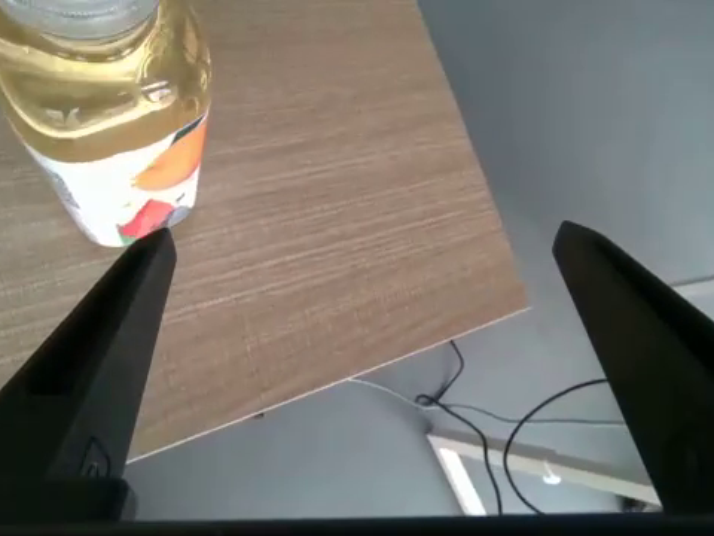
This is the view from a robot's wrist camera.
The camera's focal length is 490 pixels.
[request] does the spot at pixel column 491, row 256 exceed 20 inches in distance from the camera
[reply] No
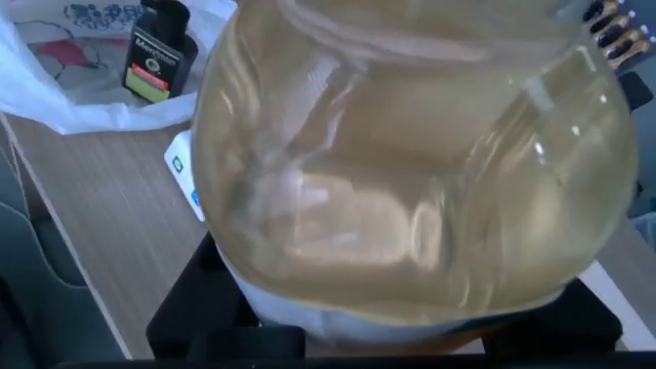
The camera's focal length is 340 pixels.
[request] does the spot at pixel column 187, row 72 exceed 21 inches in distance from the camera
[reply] No
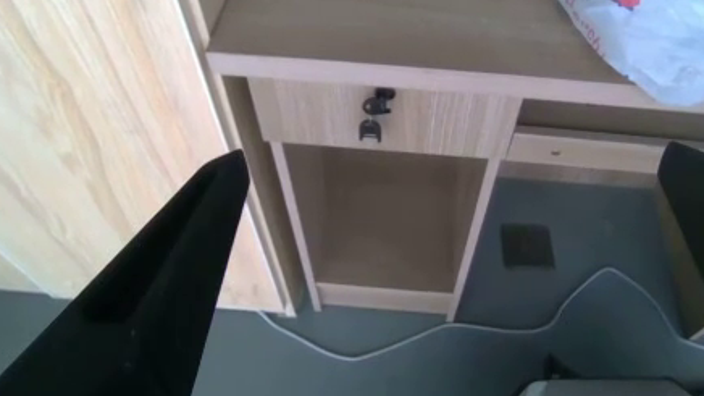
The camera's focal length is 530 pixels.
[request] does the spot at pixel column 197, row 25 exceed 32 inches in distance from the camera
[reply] No
